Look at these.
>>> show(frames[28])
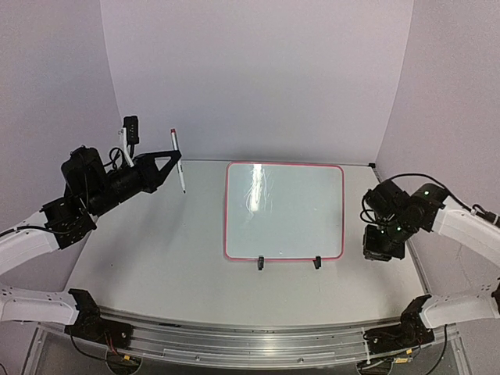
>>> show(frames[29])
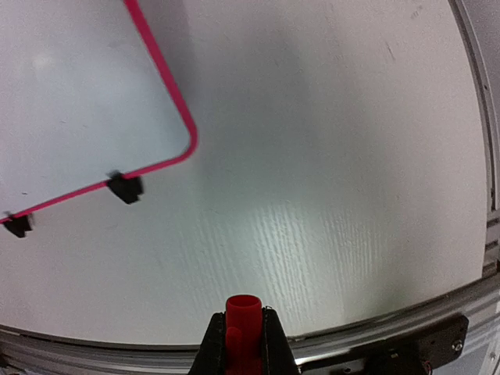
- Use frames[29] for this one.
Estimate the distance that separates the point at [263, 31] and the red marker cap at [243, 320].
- approx. 0.211 m
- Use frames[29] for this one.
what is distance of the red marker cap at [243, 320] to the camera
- approx. 0.078 m
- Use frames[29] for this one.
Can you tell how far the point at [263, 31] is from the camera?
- approx. 0.199 m
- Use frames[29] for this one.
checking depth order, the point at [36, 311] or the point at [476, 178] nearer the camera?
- the point at [476, 178]
